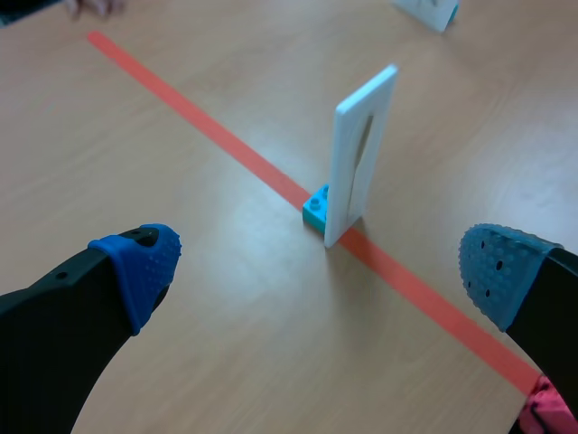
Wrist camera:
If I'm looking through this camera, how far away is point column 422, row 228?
around 301 millimeters
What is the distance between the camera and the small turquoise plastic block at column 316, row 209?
around 291 millimeters
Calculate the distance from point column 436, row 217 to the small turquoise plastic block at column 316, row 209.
around 106 millimeters
